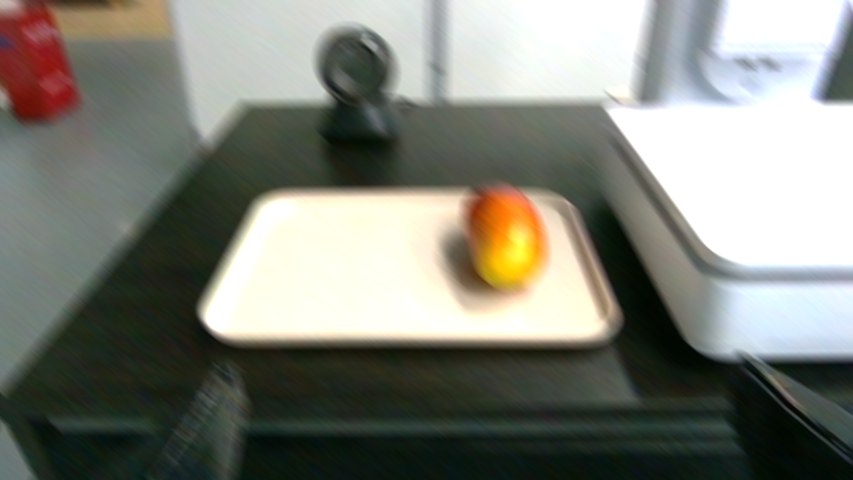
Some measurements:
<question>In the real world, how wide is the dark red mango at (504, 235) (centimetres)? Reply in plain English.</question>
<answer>It measures about 5.8 cm.</answer>
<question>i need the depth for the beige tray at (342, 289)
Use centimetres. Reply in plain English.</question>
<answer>Depth: 48.2 cm.</answer>
